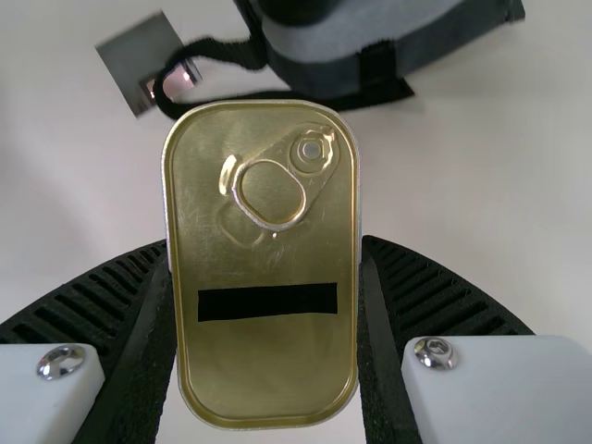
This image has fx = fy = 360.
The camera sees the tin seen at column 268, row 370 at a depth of 4 inches.
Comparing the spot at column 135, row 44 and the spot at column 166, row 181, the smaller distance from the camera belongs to the spot at column 166, row 181.
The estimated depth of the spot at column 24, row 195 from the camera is 11 inches.
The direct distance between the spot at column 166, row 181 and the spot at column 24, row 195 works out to 9 inches.
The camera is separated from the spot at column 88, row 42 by 11 inches.
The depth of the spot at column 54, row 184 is 11 inches.
